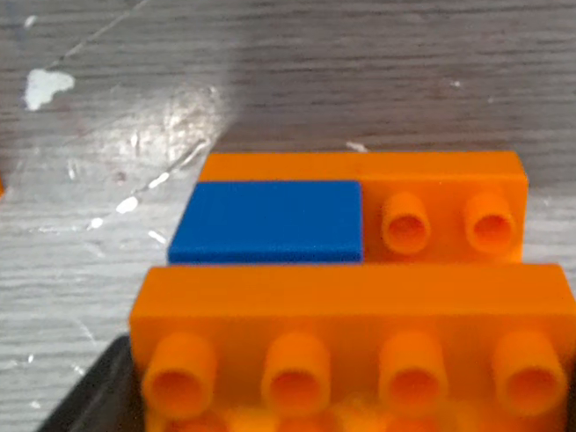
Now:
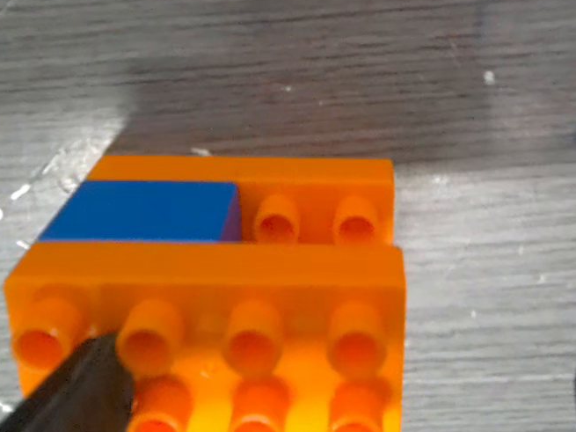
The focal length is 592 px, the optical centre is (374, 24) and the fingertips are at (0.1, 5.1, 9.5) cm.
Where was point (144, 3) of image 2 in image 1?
out of view
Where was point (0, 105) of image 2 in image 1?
[146, 88]
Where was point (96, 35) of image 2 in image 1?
[259, 18]
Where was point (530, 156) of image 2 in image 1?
out of view
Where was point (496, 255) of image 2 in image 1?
out of view
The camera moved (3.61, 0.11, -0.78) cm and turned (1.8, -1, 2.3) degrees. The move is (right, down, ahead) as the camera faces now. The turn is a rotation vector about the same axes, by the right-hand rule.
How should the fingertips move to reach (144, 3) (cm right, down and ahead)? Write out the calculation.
In image 1: out of view, so can't triangulate
Estimated depth ≈ 11.6 cm
Right of the camera = (x − centre x) × depth / focal length = (144 − 374) × 11.6 / 592 = -4.5 cm
Down from the camera = (y − centre y) × depth / focal length = (3 − 24) × 11.6 / 592 = -0.4 cm
From the fingertips = (right, down, depth) − fingertips = (-4.5, -0.4, 11.6) − (0.1, 5.1, 9.5) = (-4.6, -5.5, 2.1) cm
Would the fingertips close on that exact spot? no
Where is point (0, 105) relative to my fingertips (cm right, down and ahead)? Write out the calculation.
In image 1: (146, 88)
Lens distortion: small
Corrected for the turn = (146, 88) rotated by (-1.8, 1, -2.3) degrees = (160, 115)
Disparity in x = 160 − 0 = 160 px
Pixels from centre = 160 − 374 = -214 px
Depth = (focal length × move right − pixels from centre × move ahead) / disparity = (592 × 3.61 − (-214) × (-0.78)) / 160 = (2137.12 − 166.92) / 160 = 1970.2 / 160 = 12.3 cm
Right of the camera = (x − centre x) × depth / focal length = (0 − 374) × 12.3 / 592 = -7.8 cm
Down from the camera = (y − centre y) × depth / focal length = (105 − 24) × 12.3 / 592 = 1.7 cm
From the fingertips = (right, down, depth) − fingertips = (-7.8, 1.7, 12.3) − (0.1, 5.1, 9.5) = (-7.9, -3.4, 2.8) cm
Would the fingertips close on that exact spot? no
